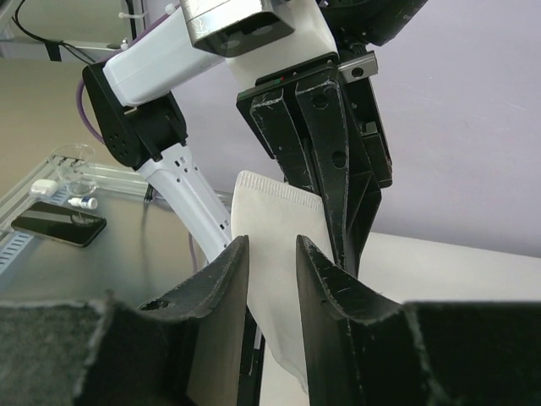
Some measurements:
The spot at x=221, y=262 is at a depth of 10.7 cm.
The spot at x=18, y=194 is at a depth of 70.9 cm.
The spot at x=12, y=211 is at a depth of 67.0 cm.
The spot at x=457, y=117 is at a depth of 63.1 cm.
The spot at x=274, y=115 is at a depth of 17.9 cm.
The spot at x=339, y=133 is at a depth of 17.4 cm.
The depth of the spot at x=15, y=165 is 78.1 cm.
